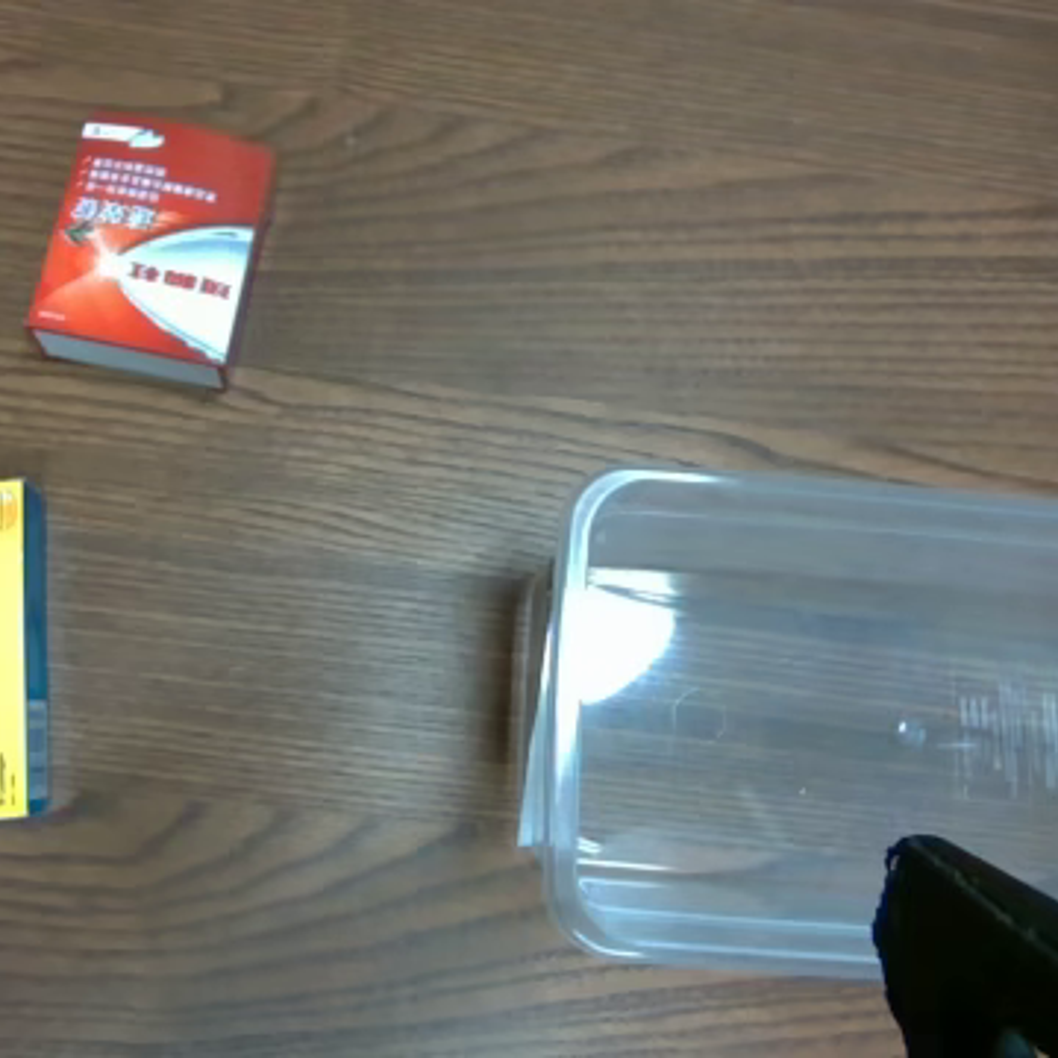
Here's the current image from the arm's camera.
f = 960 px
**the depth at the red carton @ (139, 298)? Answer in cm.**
~33.4 centimeters

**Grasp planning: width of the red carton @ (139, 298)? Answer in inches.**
~2.7 inches

